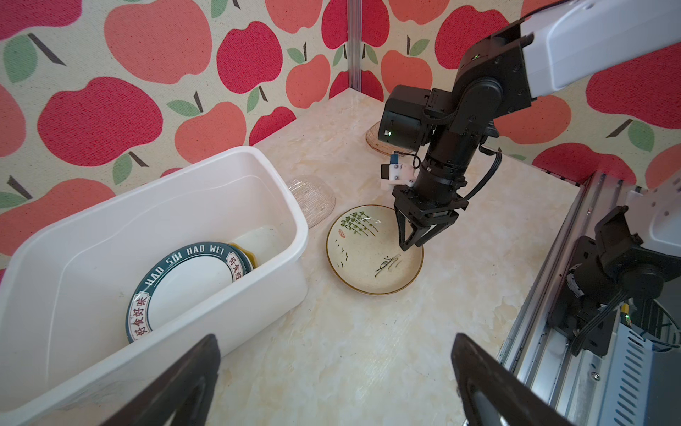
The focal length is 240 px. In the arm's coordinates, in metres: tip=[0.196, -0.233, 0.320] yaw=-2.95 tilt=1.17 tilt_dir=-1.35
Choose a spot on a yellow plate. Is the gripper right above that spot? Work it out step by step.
Yellow plate: at (250, 258)
Where the gripper would land: (352, 402)
Offset right in the image ≈ -0.175 m
Offset up in the image ≈ 0.199 m
Image right, in the arm's axes = (cos(yaw), sin(yaw)) = (cos(-2.95), sin(-2.95)) = (-0.982, -0.190)
Image up, in the arm's axes = (-sin(yaw), cos(yaw)) = (0.190, -0.982)
Move = offset right × image right + offset up × image up = -0.175 × (-0.982, -0.190) + 0.199 × (0.190, -0.982) = (0.210, -0.162) m
Goal = tip + move = (0.196, -0.233) + (0.210, -0.162) = (0.406, -0.395) m
Distance to move = √(0.210² + (-0.162)²) = 0.265 m
Lined up (within 0.02 m)? 0.265 ≥ 0.02, so no
